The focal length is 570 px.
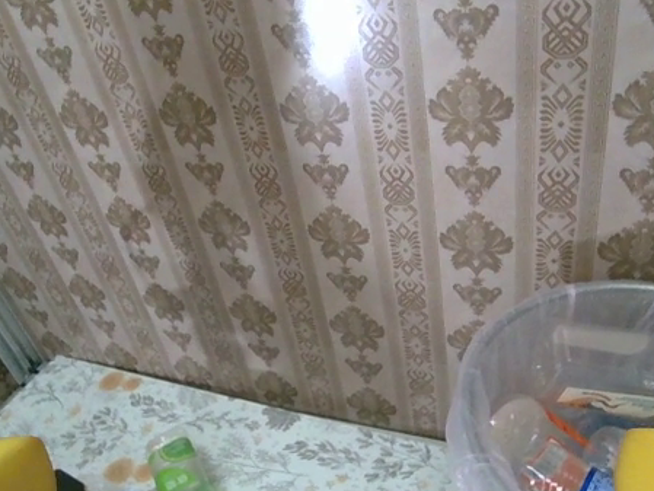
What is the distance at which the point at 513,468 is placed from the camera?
0.41 m

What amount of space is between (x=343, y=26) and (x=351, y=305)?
31.1cm

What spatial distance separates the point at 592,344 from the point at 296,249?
0.31 m

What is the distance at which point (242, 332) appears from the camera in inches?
29.90

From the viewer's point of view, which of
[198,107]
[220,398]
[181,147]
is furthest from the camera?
[220,398]

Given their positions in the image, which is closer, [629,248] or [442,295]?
[629,248]

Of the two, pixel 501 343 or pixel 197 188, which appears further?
pixel 197 188

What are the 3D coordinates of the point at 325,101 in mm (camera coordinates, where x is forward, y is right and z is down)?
(512, -1, -130)

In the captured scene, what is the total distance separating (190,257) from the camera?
2.317 ft

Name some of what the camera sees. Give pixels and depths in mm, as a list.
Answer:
- translucent bin [498,378]: 455 mm
- green label [181,480]: 663 mm

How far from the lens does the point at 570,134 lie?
0.45 metres

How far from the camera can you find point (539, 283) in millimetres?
544

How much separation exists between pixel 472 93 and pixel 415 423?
44.7 centimetres

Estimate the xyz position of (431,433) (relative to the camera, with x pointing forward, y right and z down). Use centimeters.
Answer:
(73.6, 13.6, 24.3)

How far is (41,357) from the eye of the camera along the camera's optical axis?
3.300ft

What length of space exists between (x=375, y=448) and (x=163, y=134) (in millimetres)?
456

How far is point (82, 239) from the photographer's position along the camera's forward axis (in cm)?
76.6

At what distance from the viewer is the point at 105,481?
74.9 centimetres
